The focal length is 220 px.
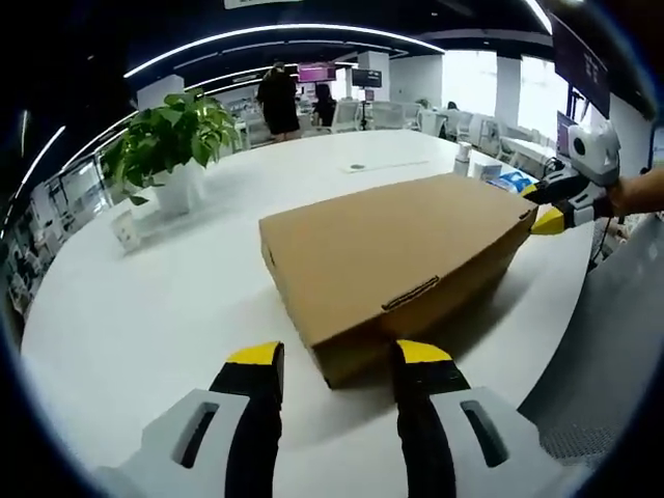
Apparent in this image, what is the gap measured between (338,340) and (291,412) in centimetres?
11.7

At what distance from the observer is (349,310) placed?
103mm

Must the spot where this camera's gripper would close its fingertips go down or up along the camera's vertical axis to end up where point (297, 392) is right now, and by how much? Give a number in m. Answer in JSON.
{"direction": "down", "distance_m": 0.079}

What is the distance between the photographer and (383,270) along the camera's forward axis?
0.122m

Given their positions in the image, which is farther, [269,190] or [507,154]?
[507,154]

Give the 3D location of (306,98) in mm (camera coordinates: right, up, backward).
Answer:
(-581, 2578, -3143)

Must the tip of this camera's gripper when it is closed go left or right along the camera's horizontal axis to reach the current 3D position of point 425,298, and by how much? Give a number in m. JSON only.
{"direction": "right", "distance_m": 0.050}

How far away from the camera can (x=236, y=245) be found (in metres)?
0.332

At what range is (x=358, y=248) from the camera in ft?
0.460

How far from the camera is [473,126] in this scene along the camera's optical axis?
3645 millimetres

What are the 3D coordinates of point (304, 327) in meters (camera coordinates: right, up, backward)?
(-0.017, -0.038, -0.099)

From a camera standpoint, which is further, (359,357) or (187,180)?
(187,180)

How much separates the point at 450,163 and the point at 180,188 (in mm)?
803

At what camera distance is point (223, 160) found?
0.845 m

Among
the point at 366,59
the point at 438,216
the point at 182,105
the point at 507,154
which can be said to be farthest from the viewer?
the point at 366,59

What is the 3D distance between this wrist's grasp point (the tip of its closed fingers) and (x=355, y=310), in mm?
31

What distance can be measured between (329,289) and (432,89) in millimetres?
6458

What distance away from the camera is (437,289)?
116 mm

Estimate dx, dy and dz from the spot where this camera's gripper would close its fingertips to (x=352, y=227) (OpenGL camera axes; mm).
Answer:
(11, 64, -37)

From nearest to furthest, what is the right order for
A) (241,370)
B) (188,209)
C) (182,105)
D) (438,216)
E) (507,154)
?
(241,370), (438,216), (182,105), (188,209), (507,154)

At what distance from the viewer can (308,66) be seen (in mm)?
2490

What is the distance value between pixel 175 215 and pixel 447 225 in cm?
58.7

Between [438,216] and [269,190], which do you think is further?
[269,190]

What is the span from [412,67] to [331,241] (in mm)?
7032

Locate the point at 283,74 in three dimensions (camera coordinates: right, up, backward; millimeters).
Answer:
(-702, 2151, -2042)

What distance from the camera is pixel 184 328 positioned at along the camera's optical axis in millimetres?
207

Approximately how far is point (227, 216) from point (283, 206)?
12.4cm
